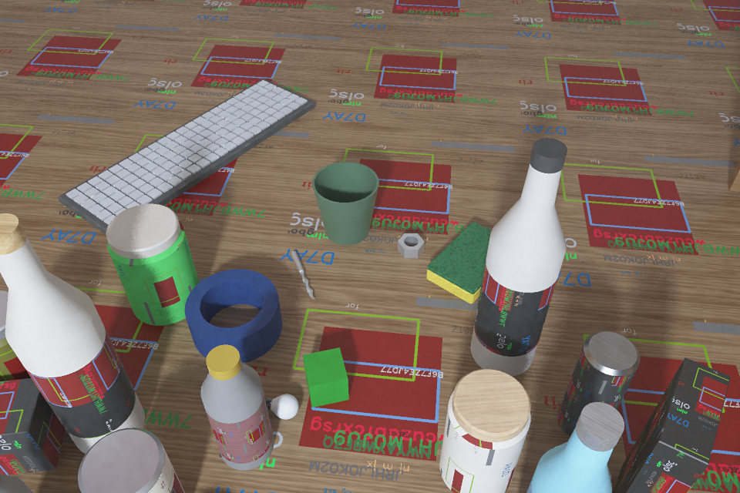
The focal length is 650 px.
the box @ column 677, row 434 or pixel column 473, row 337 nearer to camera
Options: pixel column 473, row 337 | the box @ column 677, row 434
the box @ column 677, row 434
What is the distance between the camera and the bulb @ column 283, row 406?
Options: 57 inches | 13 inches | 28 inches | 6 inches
28 inches
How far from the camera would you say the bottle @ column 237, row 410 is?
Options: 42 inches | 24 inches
24 inches
